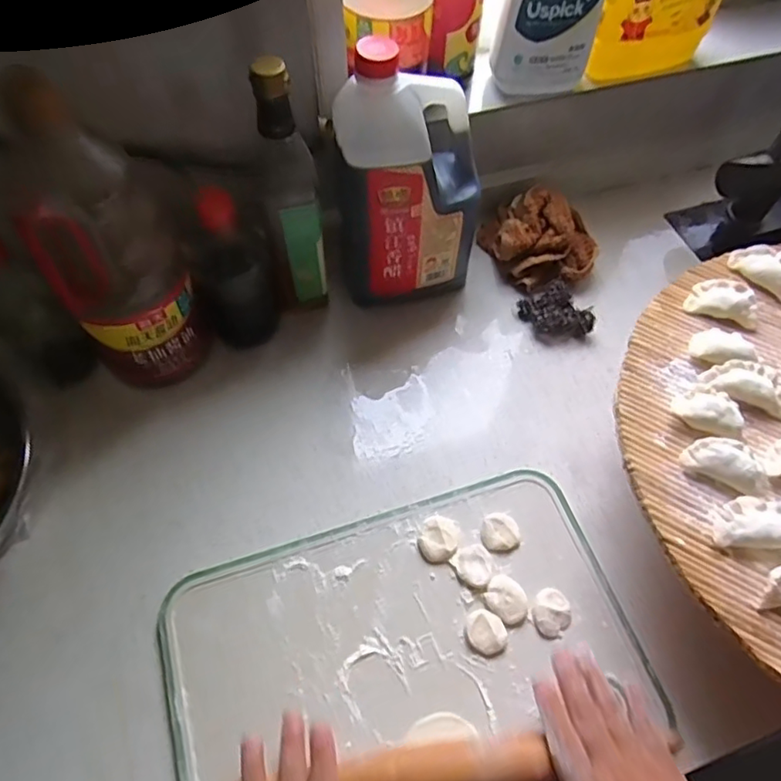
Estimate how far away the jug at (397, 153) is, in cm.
56.7
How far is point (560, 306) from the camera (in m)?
0.624
